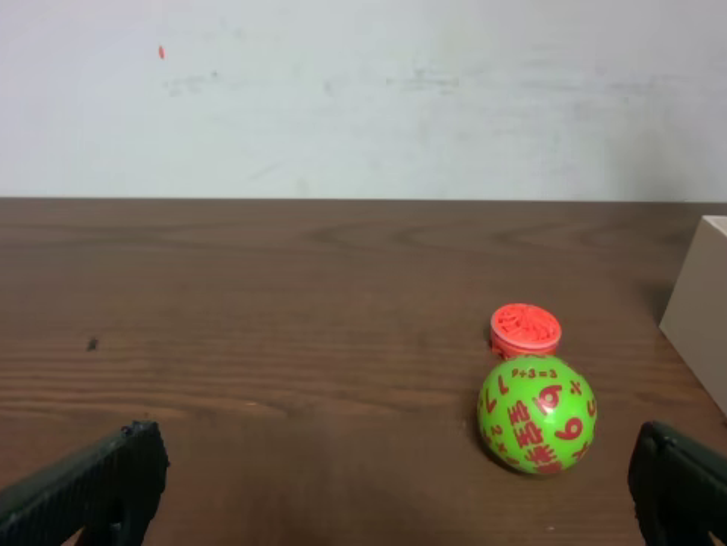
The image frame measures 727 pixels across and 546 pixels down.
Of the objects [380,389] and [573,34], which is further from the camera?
[573,34]

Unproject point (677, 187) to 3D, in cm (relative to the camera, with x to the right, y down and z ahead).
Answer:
(40.3, -11.0, 60.4)

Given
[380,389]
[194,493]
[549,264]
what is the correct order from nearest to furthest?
1. [194,493]
2. [380,389]
3. [549,264]

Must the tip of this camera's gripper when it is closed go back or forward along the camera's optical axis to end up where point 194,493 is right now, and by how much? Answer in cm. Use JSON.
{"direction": "forward", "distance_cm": 18.2}

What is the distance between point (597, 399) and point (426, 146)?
0.357 meters

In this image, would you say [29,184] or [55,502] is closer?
[55,502]

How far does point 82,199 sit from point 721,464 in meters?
0.686

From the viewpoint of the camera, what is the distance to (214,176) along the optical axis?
23.88 inches

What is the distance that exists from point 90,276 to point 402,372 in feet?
1.022

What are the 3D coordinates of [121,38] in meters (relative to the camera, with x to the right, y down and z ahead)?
(-0.253, -0.246, 0.528)

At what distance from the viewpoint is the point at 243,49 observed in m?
0.531

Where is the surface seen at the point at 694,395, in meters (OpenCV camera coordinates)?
(0.235, 0.087, 0.333)

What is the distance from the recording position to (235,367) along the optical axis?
364mm

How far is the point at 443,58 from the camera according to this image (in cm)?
53.1

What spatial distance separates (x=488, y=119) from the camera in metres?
0.564

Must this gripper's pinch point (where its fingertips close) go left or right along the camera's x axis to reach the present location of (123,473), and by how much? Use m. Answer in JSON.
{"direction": "left", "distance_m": 0.045}

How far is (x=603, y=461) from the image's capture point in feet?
0.949

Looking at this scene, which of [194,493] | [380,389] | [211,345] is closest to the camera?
[194,493]

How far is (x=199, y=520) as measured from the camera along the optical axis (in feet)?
0.864

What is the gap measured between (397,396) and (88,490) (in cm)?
27.5

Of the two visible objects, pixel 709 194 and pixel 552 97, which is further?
pixel 709 194

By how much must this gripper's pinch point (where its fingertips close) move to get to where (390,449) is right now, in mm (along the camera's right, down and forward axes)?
(12, 74, 206)

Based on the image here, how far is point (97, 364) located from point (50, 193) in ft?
1.165

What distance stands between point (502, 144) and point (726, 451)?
0.395 m

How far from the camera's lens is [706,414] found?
31.8 cm

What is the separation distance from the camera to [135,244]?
0.521 metres

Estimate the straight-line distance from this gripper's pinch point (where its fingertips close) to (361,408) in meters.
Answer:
0.240
